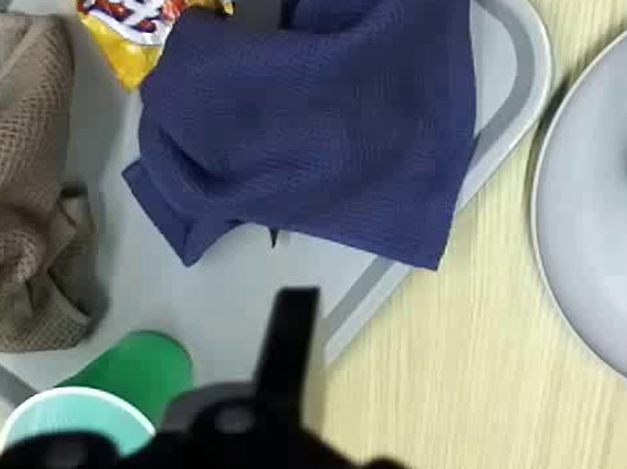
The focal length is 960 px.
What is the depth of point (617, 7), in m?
0.555
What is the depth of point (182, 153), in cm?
53.4
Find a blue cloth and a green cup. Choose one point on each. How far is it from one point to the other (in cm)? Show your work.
Blue cloth: at (308, 116), depth ~ 51.8 cm
Green cup: at (115, 396), depth ~ 50.7 cm
Difference across the image ~ 18.0 cm
Depth difference = 51.8 - 50.7 = 1.1 cm
Distance = sqrt(difference across the image**2 + depth difference**2) = sqrt(18.0**2 + 1.1**2) = 18.0 cm
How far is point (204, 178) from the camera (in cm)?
53.4
